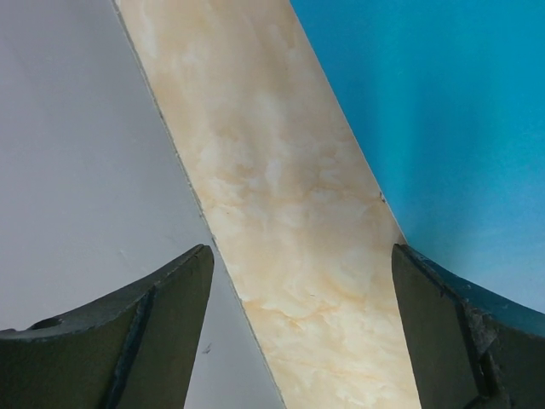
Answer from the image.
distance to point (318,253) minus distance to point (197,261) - 43 mm
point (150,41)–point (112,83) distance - 47 mm
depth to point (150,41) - 169 mm
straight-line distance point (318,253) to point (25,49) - 179 mm
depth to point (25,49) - 196 mm
